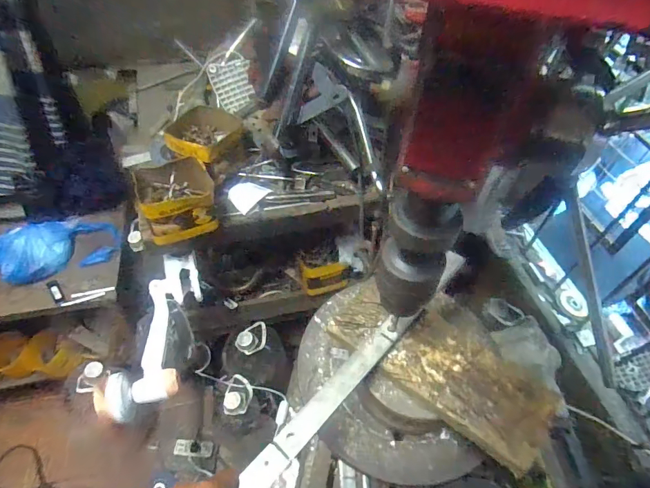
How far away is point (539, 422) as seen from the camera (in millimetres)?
394

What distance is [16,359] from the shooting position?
1157mm

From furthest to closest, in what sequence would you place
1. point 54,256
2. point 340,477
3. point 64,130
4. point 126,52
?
point 126,52
point 64,130
point 54,256
point 340,477

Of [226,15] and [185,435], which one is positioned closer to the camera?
[185,435]

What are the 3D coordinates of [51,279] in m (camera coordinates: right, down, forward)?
(-0.693, 0.091, 1.044)

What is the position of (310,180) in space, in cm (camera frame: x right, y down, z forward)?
(-3.1, -13.4, 87.5)

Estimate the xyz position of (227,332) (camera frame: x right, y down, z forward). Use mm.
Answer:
(-268, 245, 1133)

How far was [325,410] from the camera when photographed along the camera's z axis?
0.39m

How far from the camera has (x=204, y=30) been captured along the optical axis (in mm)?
1451

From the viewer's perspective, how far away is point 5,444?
1.18 m

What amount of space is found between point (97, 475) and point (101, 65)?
1.21 m

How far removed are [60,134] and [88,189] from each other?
0.17 m

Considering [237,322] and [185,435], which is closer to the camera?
[237,322]

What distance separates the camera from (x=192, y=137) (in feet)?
2.72

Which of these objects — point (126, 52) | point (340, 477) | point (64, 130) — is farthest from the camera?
point (126, 52)

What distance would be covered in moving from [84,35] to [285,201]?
3.048 feet

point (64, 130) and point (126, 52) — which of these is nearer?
point (64, 130)

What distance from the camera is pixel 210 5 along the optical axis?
142.0cm

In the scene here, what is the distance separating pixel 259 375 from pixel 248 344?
129mm

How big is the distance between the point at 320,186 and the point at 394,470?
581mm

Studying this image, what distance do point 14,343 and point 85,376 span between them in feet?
1.21

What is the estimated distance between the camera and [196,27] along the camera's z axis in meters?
1.43

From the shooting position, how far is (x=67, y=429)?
1164 millimetres
